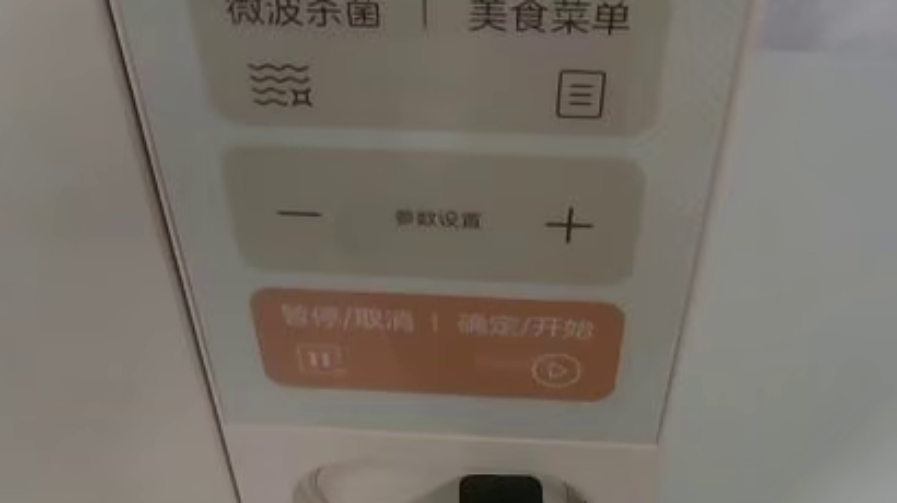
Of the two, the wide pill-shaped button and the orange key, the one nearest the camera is the orange key.
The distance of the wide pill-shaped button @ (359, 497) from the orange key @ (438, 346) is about 5 centimeters.
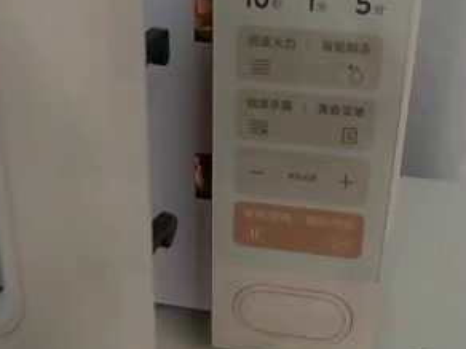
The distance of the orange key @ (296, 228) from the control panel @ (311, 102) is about 6 centimeters.
